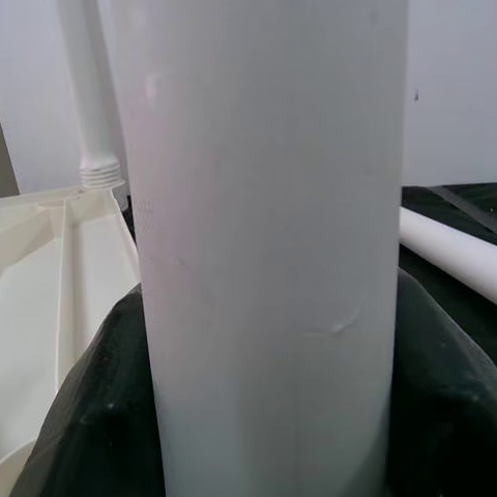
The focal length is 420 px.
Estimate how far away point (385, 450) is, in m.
0.06
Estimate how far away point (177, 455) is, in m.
0.06
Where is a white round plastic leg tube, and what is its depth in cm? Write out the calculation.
Pixel: (268, 408)
Opposite edges: (139, 248), (397, 248)
Size in pixels = 397 − 139 = 258 px
Physical size ≈ 3.5 cm
Distance from the camera = focal length × physical size ÷ size in pixels = 420 × 3.5 ÷ 258 = 5.7 cm
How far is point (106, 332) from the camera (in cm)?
6.4
